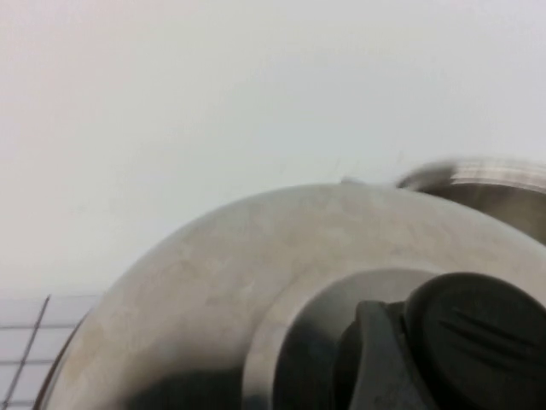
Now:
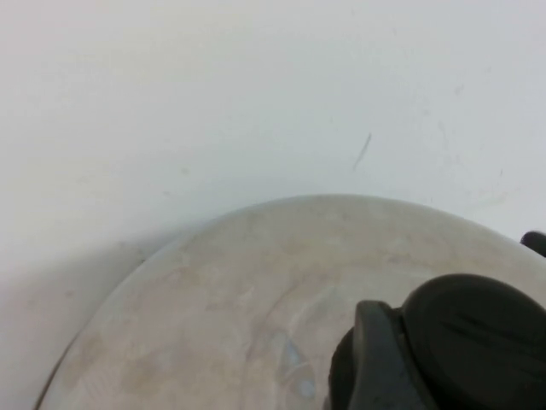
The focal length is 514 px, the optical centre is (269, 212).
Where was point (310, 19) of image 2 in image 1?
[522, 44]
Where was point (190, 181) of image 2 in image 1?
[434, 127]
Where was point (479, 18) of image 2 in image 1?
out of view
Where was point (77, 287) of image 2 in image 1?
[356, 178]
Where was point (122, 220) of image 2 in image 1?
[392, 142]
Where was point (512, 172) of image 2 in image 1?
out of view
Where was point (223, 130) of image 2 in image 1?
[460, 99]
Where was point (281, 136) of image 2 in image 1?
[491, 111]
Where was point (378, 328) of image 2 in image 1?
on the gripper
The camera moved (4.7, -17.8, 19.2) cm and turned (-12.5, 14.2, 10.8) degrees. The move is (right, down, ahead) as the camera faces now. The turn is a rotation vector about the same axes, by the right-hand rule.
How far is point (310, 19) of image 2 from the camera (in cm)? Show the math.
In image 1: (522, 44)
Lens distortion: small
Corrected for the turn = (522, 44) rotated by (12.5, -14.2, -10.8) degrees = (350, -107)
Parallax in y = -107 - 19 = -126 px
Pixels from centre = -107 - 212 = -319 px
Depth = (focal length × move down - pixels from centre × move ahead) / parallax = (514 × (-17.8) - (-319) × 19.2) / (-126) = (-9149.2 - (-6124.8)) / (-126) = -3024.4 / (-126) = 24.0 cm
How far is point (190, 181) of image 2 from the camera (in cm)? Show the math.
In image 1: (434, 127)
Lens distortion: small
Corrected for the turn = (434, 127) rotated by (12.5, -14.2, -10.8) degrees = (278, -7)
Parallax in y = -7 - 181 = -188 px
Pixels from centre = -7 - 212 = -219 px
Depth = (focal length × move down - pixels from centre × move ahead) / parallax = (514 × (-17.8) - (-219) × 19.2) / (-188) = (-9149.2 - (-4204.8)) / (-188) = -4944.4 / (-188) = 26.3 cm
